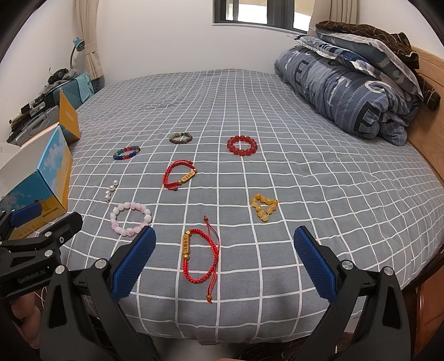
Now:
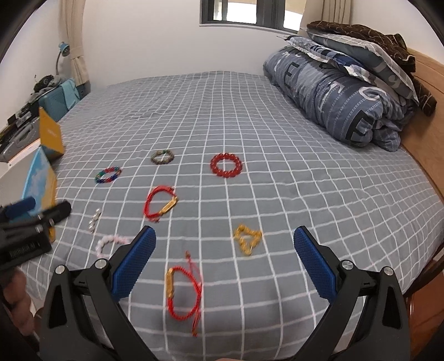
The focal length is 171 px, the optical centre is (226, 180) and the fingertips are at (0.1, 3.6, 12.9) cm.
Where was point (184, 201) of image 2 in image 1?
[202, 173]
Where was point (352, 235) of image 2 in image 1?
[363, 210]
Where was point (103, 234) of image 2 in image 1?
[119, 203]
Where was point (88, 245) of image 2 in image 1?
[103, 213]
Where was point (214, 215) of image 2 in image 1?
[231, 185]
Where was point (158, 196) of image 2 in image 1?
[177, 169]
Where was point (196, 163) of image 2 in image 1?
[213, 143]
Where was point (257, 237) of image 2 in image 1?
[273, 205]
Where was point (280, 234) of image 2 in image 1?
[295, 204]
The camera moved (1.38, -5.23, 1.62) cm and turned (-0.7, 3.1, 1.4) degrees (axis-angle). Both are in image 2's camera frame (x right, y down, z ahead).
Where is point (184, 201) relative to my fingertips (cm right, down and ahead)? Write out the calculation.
Same point in image 1: (202, 173)
Lens distortion: small
Corrected for the turn = (202, 173) rotated by (0.7, -3.1, -1.4) degrees = (192, 172)
Parallax in y = 172 - 201 = -29 px
Pixels from centre = 172 - 180 = -8 px
Depth = (focal length * move down - pixels from centre * move ahead) / parallax = (171 * (-5.23) - (-8) * 1.62) / (-29) = (-894.33 - (-12.96)) / (-29) = -881.37 / (-29) = 30.4 cm
Right of the camera ~ -7.7 cm
Down from the camera ~ 3.8 cm
From the fingertips = (right, down, depth) - fingertips = (-7.7, 3.8, 30.4) - (0.1, 3.6, 12.9) = (-7.8, 0.2, 17.5) cm
Between the fingers? no
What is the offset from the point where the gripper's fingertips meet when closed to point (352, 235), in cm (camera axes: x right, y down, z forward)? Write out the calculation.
Same point in image 1: (363, 210)
Lens distortion: too large to triangulate
Depth by eye ~ 23.9 cm
Right of the camera ~ 23.0 cm
Down from the camera ~ 9.9 cm
From the fingertips = (right, down, depth) - fingertips = (23.0, 9.9, 23.9) - (0.1, 3.6, 12.9) = (22.9, 6.3, 11.0) cm
Between the fingers? no
